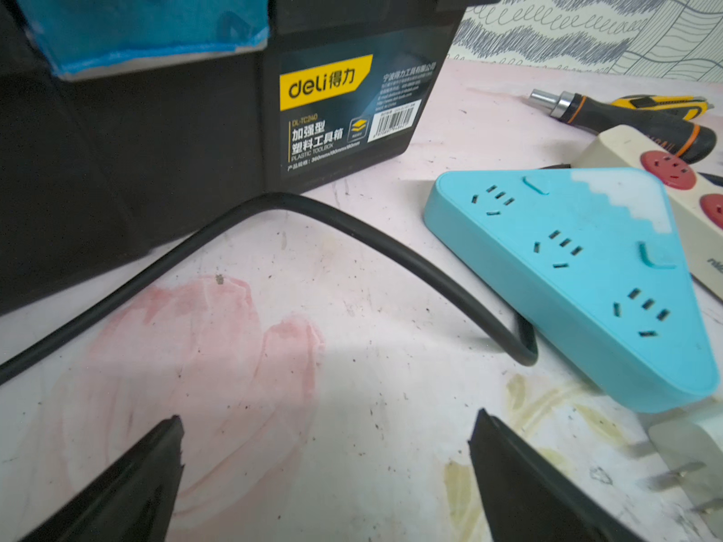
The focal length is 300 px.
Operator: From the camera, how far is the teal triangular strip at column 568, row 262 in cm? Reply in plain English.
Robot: Maybe 16.9 cm.
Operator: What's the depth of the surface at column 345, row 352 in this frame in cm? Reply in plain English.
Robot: Looks like 15.8 cm.
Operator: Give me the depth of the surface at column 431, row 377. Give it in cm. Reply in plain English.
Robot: The depth is 16.2 cm.
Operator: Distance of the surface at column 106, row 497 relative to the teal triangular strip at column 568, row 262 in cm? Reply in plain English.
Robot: Roughly 19.9 cm.
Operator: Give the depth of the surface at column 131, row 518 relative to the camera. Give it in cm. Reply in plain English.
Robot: Depth: 6.9 cm.
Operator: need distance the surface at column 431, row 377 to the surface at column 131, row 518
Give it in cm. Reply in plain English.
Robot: That's roughly 13.0 cm.
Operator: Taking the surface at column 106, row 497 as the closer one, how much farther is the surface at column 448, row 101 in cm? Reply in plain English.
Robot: Estimated 25.6 cm.
